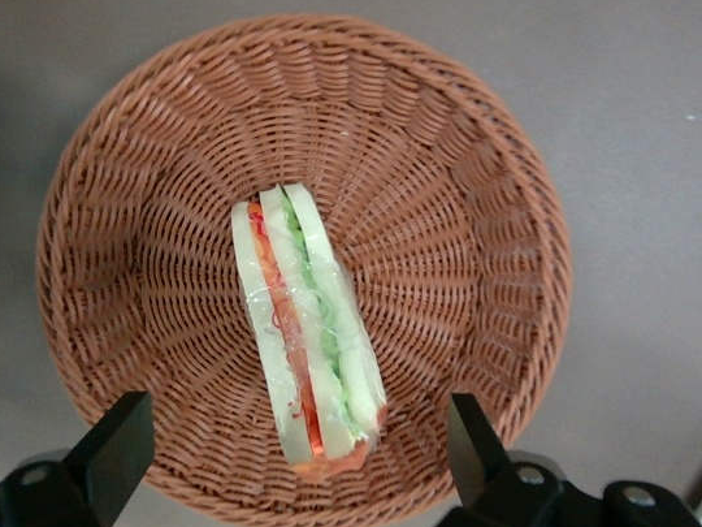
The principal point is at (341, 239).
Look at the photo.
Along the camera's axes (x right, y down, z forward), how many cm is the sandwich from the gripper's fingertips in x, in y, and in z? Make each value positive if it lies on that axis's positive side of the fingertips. (0.6, 1.6, 5.4)
